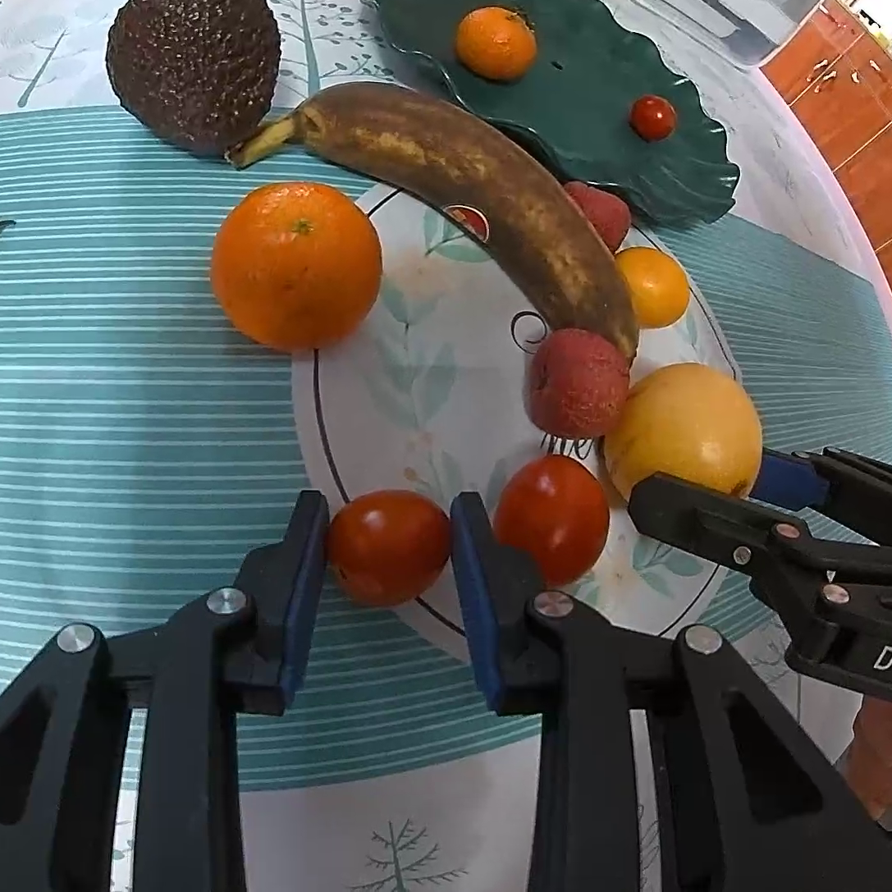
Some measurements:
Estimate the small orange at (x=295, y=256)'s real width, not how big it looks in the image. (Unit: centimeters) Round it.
4 centimeters
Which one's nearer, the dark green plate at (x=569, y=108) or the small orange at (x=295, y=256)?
The small orange
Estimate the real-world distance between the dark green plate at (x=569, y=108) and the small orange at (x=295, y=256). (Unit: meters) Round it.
0.20 meters
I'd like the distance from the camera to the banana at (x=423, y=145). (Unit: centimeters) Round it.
15 centimeters
